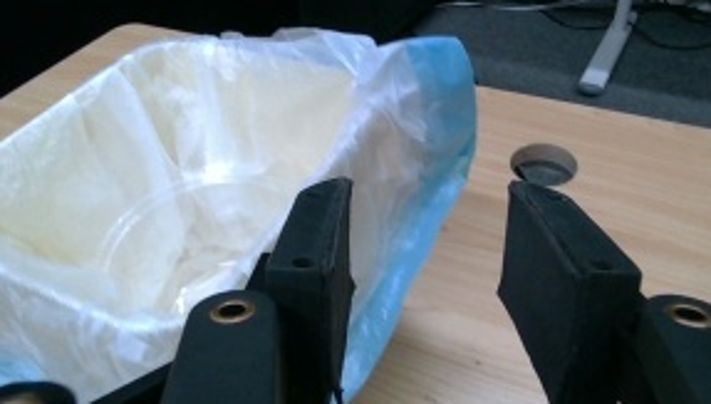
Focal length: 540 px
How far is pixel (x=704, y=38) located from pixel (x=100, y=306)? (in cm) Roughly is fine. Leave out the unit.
198
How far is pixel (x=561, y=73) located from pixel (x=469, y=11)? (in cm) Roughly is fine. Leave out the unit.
51
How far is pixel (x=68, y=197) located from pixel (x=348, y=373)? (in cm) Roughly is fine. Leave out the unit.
17
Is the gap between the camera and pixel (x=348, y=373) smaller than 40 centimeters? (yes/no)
yes
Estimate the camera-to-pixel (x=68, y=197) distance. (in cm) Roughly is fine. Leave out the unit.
28
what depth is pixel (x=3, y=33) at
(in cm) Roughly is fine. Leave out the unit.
107
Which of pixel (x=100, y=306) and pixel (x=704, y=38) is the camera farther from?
pixel (x=704, y=38)
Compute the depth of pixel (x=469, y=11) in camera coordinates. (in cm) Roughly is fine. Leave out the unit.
196
